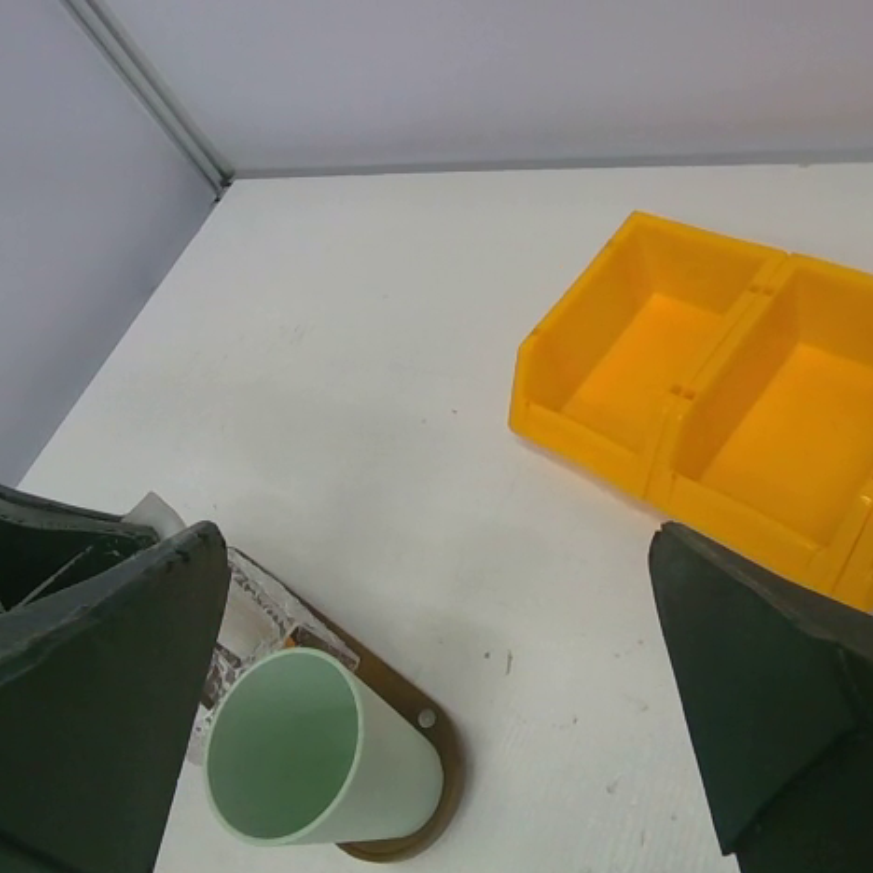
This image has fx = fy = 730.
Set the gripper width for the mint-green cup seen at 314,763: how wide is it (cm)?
approx. 8.2 centimetres
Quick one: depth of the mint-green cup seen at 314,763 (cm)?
approx. 40.9 centimetres
